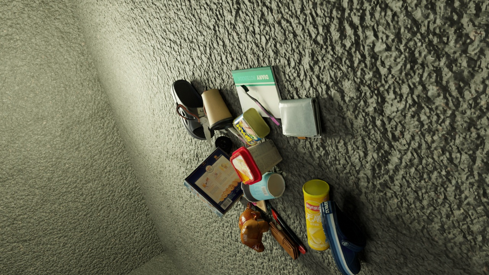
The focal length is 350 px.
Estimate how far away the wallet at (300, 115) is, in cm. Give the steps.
Edge pixels: (280, 117), (319, 117)
Actual size across the line of sight: about 10.1 cm
Size in the image = 319 - 280 = 39 px
Depth = focal length * actual size / size in the image = 350 * 10.1 / 39 = 90.6 cm
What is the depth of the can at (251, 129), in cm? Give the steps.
Edge pixels: (241, 114), (260, 140)
Actual size across the line of sight: about 10.0 cm
Size in the image = sqrt((260 - 241)^2 + (140 - 114)^2) = 32 px
Depth = focal length * actual size / size in the image = 350 * 10.0 / 32 = 109.4 cm
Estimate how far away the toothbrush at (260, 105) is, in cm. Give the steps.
Edge pixels: (241, 85), (279, 126)
Actual size across the line of sight: about 16.6 cm
Size in the image = sqrt((279 - 241)^2 + (126 - 85)^2) = 56 px
Depth = focal length * actual size / size in the image = 350 * 16.6 / 56 = 103.8 cm
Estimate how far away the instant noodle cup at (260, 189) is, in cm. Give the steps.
Edge pixels: (242, 190), (285, 182)
Actual size across the line of sight: about 14.2 cm
Size in the image = sqrt((285 - 242)^2 + (190 - 182)^2) = 44 px
Depth = focal length * actual size / size in the image = 350 * 14.2 / 44 = 113.0 cm
